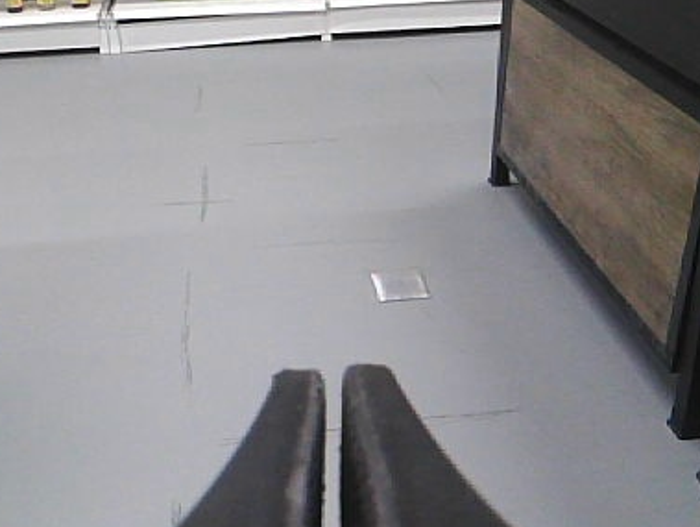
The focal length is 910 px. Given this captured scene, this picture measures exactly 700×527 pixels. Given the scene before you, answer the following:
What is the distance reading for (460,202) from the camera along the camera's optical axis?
2.466m

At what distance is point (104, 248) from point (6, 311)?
327 millimetres

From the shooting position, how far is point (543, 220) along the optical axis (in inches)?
92.59

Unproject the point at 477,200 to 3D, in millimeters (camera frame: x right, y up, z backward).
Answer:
(343, 170, -2476)

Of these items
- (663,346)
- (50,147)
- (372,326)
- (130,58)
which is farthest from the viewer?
(130,58)

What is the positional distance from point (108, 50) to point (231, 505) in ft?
13.103

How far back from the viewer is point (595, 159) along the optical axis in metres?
1.844

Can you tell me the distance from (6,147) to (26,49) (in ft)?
3.608

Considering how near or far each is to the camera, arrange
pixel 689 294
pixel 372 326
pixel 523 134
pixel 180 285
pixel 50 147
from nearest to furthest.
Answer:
pixel 689 294
pixel 372 326
pixel 180 285
pixel 523 134
pixel 50 147

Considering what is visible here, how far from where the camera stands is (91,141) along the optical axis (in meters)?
2.927

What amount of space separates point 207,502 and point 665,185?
1.580 meters

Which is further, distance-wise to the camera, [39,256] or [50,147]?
[50,147]

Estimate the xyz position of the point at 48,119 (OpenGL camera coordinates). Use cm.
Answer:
(-104.5, 50.0, -313.4)

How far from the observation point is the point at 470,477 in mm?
1526

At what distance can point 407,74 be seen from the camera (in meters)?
3.499

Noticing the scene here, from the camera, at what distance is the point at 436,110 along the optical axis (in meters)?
3.133

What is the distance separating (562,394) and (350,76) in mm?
2055

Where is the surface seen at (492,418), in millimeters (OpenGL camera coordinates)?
(251, -275, -1656)

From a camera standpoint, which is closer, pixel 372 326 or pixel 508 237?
pixel 372 326

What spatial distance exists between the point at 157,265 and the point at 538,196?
92.7 cm

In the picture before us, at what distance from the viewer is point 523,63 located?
2217 mm

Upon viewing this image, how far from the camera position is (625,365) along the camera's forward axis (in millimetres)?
1792

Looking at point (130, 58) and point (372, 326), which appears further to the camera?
point (130, 58)
